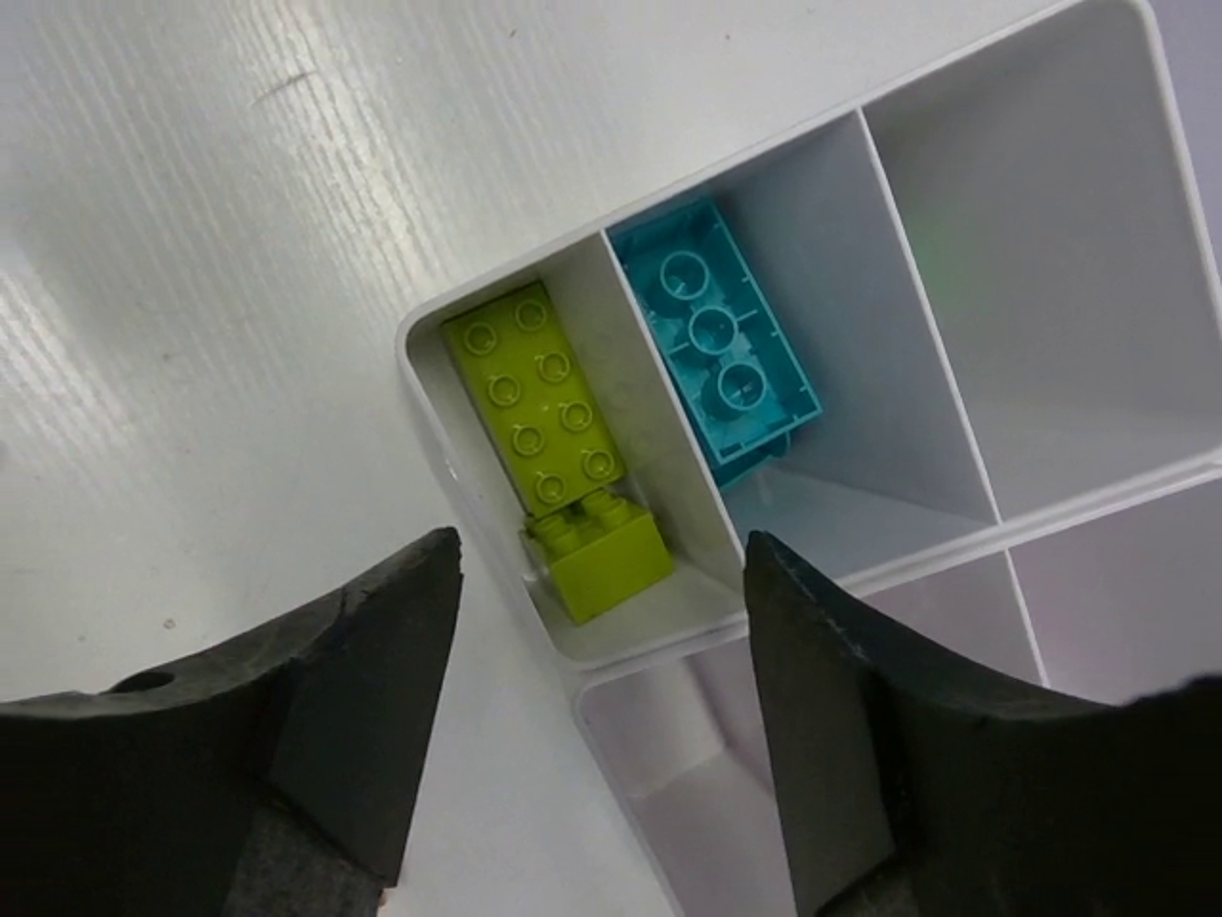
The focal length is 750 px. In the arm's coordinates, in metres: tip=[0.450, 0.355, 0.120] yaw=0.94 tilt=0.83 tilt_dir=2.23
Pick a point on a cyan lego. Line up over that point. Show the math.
Cyan lego: at (739, 381)
Going straight down, the gripper lands at: (534, 494)
Error right in the image ≈ 0.049 m
Error up in the image ≈ 0.033 m
Image right, in the arm's axes = (cos(yaw), sin(yaw)) = (cos(0.94), sin(0.94)) = (0.590, 0.808)
Image up, in the arm's axes = (-sin(yaw), cos(yaw)) = (-0.808, 0.590)
Move = error right × image right + error up × image up = 0.049 × (0.590, 0.808) + 0.033 × (-0.808, 0.590) = (0.002, 0.059) m
Goal = tip + move = (0.450, 0.355) + (0.002, 0.059) = (0.452, 0.414) m
Distance to move = √(0.002² + 0.059²) = 0.059 m
Already lined up (within 0.02 m)? 0.059 ≥ 0.02, so no
